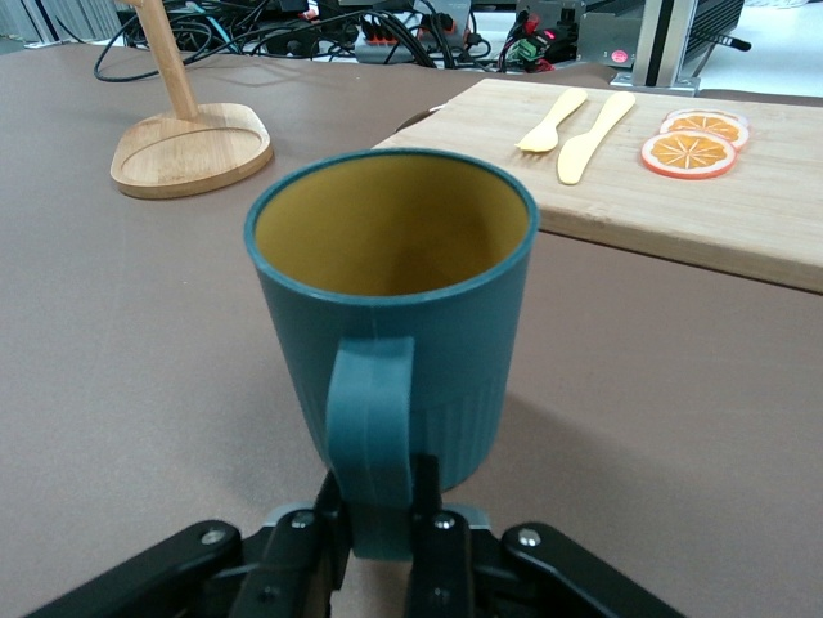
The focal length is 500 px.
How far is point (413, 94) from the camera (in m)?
0.550
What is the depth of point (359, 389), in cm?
10.9
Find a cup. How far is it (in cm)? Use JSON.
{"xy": [390, 254], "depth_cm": 18.4}
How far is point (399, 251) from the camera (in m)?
0.184
